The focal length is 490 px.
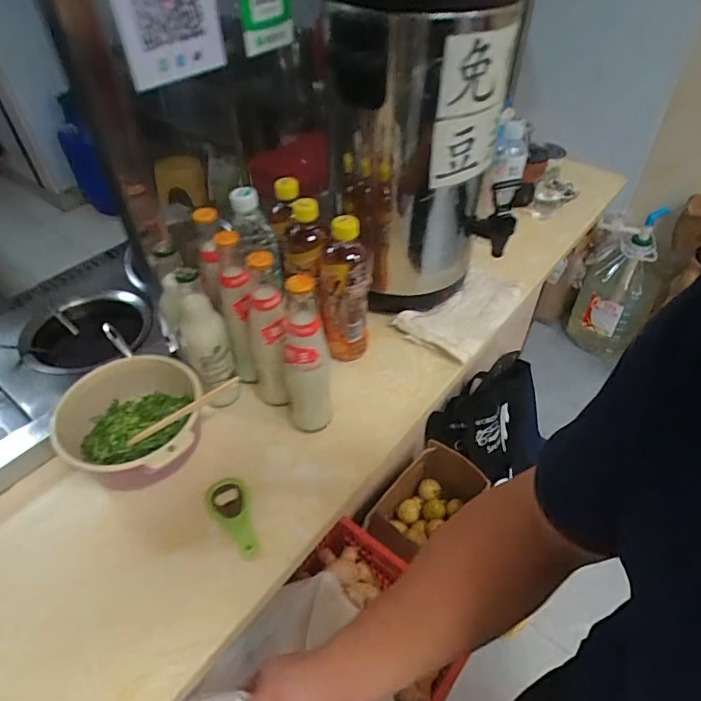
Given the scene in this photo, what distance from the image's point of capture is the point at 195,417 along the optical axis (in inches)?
22.42

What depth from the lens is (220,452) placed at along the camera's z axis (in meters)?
0.61

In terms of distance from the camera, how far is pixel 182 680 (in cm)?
44.5

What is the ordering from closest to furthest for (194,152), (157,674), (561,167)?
(157,674), (561,167), (194,152)

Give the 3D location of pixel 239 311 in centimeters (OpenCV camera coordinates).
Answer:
(-13.7, -4.8, 59.8)

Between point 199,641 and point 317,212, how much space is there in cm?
49.4

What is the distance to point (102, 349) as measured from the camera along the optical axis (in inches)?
43.18

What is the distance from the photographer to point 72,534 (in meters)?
0.54

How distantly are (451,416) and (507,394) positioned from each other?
145 mm

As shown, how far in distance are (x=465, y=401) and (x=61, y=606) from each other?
32.83 inches

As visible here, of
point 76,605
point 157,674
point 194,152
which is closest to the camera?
point 157,674

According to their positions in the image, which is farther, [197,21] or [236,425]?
[236,425]

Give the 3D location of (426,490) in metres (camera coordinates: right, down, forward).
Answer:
(0.175, 0.319, 1.112)

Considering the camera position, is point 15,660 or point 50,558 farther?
point 50,558

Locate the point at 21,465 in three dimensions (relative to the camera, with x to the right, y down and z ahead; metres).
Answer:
(-0.384, 0.135, 0.569)

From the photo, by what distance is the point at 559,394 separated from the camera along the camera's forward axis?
5.576 feet

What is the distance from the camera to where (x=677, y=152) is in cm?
146.3

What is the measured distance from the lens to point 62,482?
577mm

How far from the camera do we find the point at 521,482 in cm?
44.4

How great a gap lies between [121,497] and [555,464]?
470 millimetres

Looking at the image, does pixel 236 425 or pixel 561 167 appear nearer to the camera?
pixel 236 425

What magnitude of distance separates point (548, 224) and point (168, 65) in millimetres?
768

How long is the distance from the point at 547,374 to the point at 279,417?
132.1cm
